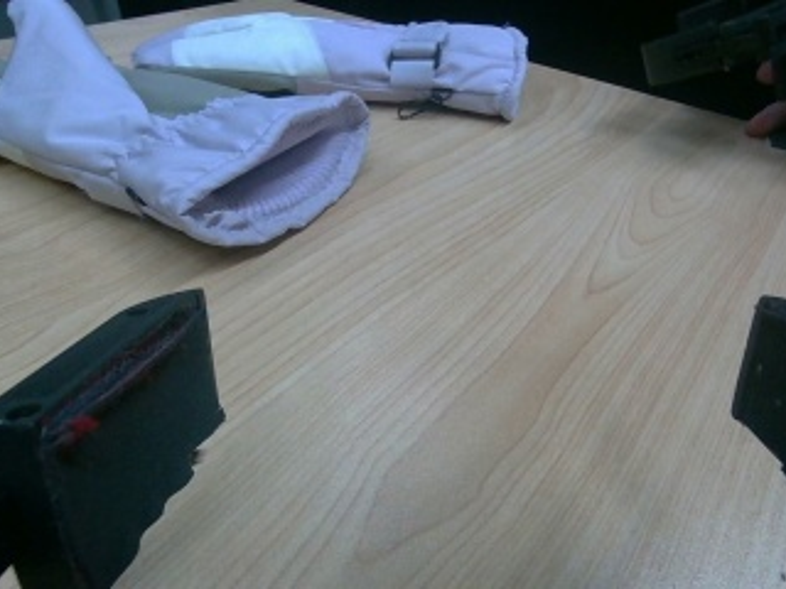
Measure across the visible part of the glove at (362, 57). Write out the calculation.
Actual size ~ 22.5 cm
Opposite edges: (163, 35), (524, 75)
Size in pixels = sqrt((524 - 163)**2 + (75 - 35)**2) = 363 px
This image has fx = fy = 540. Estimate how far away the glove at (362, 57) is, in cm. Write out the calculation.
Depth = focal length * actual size / size in pixels = 540 * 22.5 / 363 = 33.5 cm
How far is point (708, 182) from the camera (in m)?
0.285
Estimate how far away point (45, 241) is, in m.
0.209
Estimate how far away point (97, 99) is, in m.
0.222
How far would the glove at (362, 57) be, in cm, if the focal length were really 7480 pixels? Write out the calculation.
Depth = focal length * actual size / size in pixels = 7480 * 22.5 / 363 = 463.6 cm
